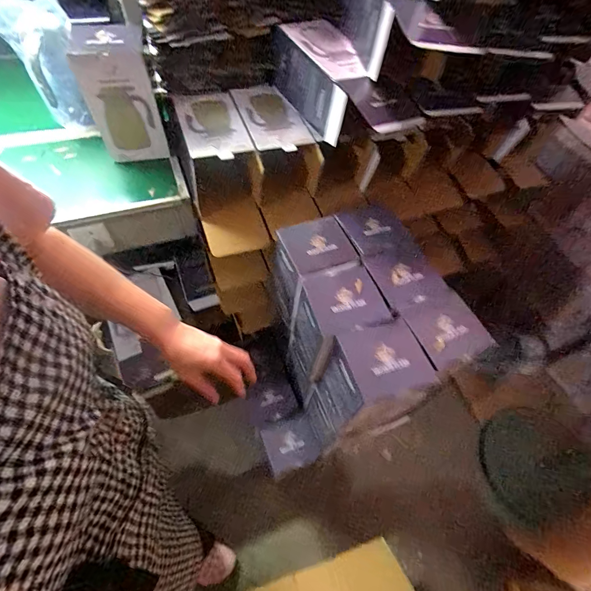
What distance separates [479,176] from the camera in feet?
3.269

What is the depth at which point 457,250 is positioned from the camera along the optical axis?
4.101ft

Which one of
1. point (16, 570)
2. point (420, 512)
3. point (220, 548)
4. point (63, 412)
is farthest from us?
point (420, 512)

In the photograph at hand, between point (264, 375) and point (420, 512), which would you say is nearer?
point (264, 375)

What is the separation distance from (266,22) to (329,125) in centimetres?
35.1

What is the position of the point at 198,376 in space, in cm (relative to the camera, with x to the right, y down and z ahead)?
(-13.7, 11.5, 47.6)

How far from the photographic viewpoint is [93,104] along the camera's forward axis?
0.853 meters

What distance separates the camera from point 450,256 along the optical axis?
4.128ft

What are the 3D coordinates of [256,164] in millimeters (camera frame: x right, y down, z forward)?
(-102, -340, 875)

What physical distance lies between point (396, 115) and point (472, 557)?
1419 millimetres

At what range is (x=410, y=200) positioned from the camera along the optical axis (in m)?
1.108

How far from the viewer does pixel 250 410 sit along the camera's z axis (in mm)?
1175

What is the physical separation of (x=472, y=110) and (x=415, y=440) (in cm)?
127.0

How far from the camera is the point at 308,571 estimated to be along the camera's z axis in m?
1.121

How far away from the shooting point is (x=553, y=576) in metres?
1.004

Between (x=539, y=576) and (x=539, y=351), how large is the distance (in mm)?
720

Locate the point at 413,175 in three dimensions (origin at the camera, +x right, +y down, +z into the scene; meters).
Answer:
(0.363, -0.370, 1.042)

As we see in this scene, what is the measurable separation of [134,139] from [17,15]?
1.268 feet

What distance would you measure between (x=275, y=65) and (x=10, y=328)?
3.371 ft

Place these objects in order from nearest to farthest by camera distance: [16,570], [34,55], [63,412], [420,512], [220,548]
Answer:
[16,570] < [63,412] < [34,55] < [220,548] < [420,512]

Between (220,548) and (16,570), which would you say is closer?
(16,570)

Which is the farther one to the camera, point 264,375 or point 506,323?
point 506,323

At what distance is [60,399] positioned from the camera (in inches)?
10.28
